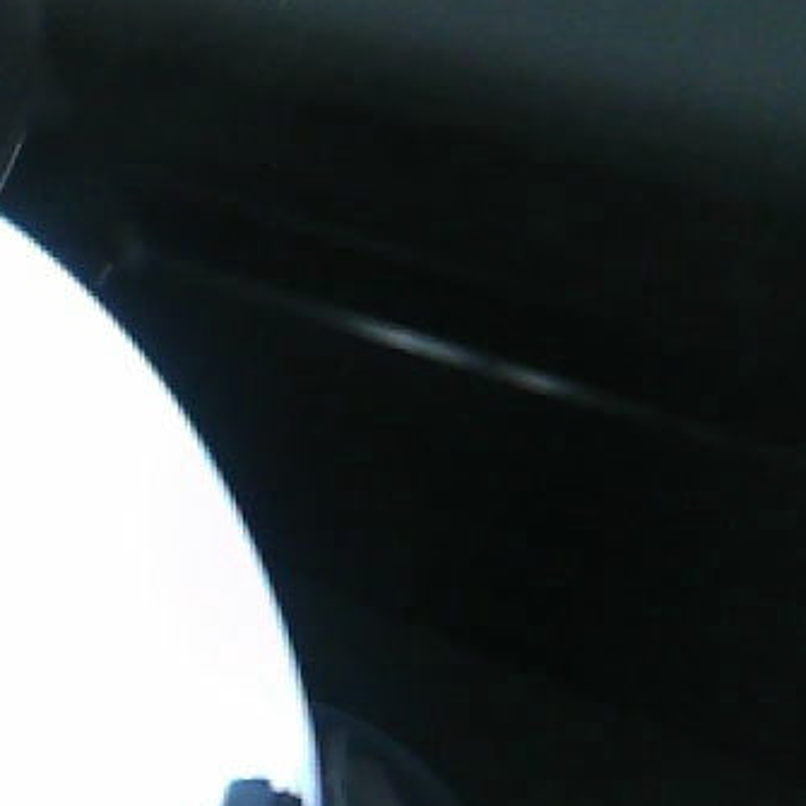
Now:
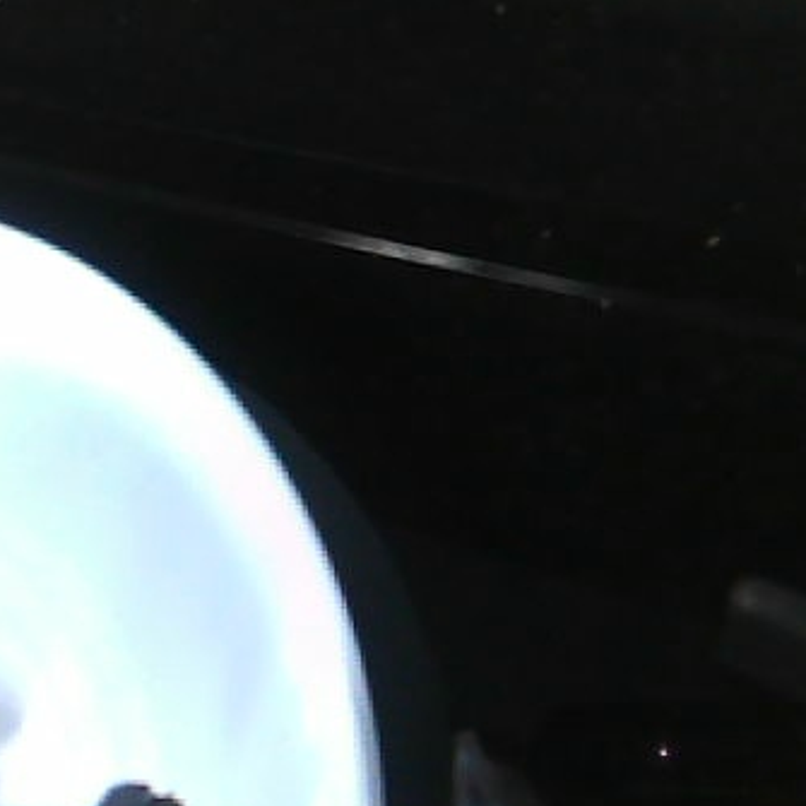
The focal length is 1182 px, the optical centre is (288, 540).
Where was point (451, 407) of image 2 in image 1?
[665, 295]
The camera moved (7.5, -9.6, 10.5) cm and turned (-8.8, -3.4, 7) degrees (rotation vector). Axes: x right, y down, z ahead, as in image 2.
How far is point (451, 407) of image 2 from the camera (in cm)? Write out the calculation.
Match in image 1: (665, 295)
Lens distortion: small
Without the rotation = (665, 295) rotated by (8.8, 3.4, -7) degrees = (718, 38)
Disparity in y = 38 - 407 = -369 px
Pixels from centre = 38 - 540 = -502 px
Depth = (focal length × move down - pixels from centre × move ahead) / disparity = (1182 × (-9.6) - (-502) × 10.5) / (-369) = (-11347.2 - (-5271)) / (-369) = -6076.2 / (-369) = 16.5 cm
